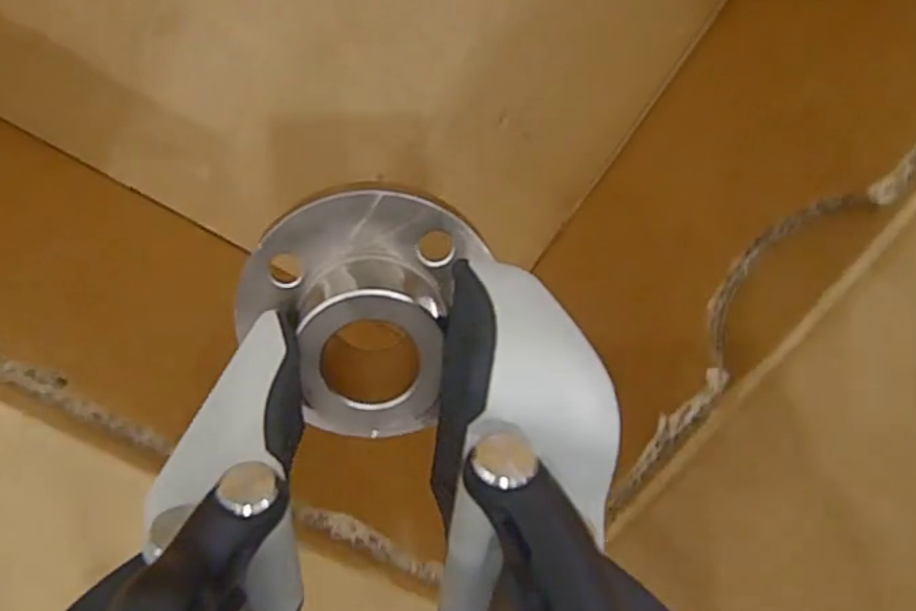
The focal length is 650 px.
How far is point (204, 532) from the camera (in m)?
0.08
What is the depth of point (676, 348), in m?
0.18
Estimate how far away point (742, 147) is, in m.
0.20
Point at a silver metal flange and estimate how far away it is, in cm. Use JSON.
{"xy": [365, 353], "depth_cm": 13.0}
